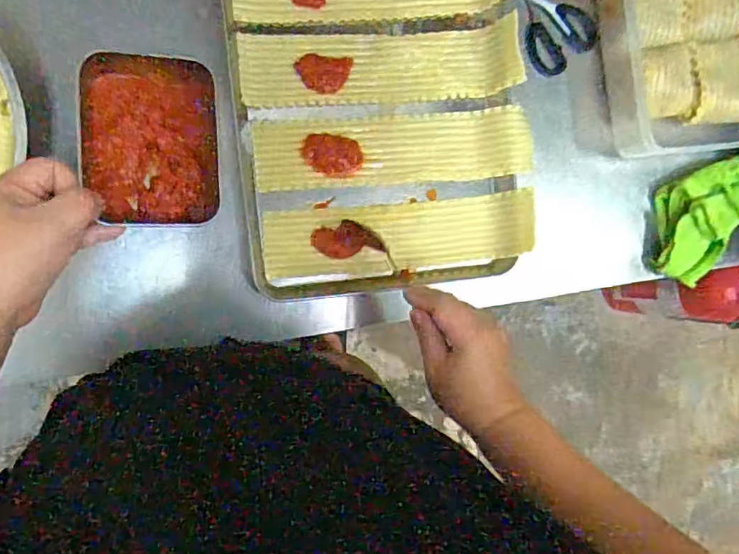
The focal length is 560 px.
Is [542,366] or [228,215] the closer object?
[228,215]

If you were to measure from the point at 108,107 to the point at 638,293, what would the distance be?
3.912 ft

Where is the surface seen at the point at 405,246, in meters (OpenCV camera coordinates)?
(0.036, -0.032, 0.619)

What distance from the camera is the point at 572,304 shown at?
1374 mm

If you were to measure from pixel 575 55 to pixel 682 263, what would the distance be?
262 millimetres

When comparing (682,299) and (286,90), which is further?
(682,299)

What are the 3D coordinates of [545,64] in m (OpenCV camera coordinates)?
(0.192, -0.237, 0.659)

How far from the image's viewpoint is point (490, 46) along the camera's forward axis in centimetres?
62.1

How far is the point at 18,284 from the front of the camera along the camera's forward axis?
1.092 ft

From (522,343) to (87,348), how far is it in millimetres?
1101

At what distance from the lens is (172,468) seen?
1.259ft

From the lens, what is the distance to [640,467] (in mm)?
1389

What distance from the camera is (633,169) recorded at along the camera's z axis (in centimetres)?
68.4

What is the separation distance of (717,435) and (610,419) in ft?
1.05

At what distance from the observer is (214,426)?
410mm

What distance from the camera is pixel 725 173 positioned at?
0.67 meters

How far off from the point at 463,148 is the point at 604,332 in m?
0.90

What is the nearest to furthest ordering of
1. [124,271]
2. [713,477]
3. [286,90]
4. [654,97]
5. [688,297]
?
[124,271], [286,90], [654,97], [688,297], [713,477]

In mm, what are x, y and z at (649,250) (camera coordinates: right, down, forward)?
(317, -30, 685)

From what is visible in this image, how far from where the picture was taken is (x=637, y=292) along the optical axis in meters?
1.30

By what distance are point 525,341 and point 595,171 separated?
0.75 meters

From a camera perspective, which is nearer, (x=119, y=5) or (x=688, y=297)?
(x=119, y=5)

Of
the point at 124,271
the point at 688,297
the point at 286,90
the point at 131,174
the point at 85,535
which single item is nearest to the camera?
the point at 85,535
